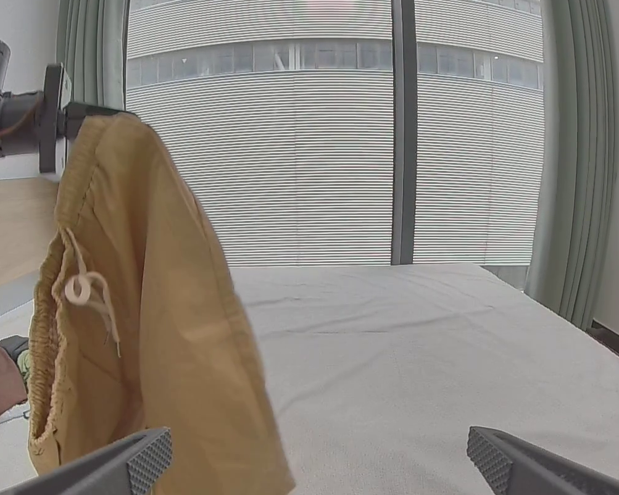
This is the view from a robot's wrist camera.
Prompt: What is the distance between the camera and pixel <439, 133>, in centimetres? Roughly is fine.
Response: About 139 centimetres.

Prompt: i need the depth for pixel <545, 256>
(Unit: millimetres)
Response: 1351 millimetres from the camera.

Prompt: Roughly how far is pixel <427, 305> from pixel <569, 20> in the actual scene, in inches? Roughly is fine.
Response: Close to 64 inches.

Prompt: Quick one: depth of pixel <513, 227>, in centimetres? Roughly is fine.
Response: That's 145 centimetres.

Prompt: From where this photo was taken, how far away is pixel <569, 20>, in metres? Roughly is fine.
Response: Looks like 1.11 metres.

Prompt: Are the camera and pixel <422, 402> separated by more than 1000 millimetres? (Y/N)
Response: N

